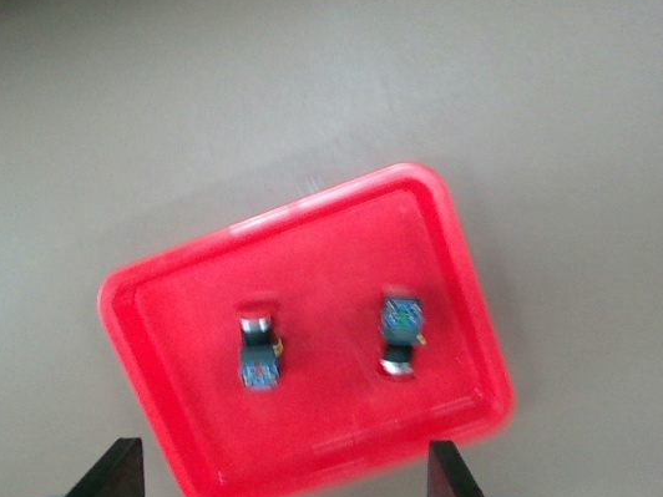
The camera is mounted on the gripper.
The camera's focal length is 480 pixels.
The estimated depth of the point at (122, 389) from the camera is 47.3 centimetres.
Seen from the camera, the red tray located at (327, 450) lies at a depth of 47.4 centimetres.
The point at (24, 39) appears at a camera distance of 43.0 centimetres.
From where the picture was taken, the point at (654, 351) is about 45.8 centimetres away.
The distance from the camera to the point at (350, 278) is 45.3 centimetres.
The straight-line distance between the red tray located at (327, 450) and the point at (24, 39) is 47.7 centimetres.
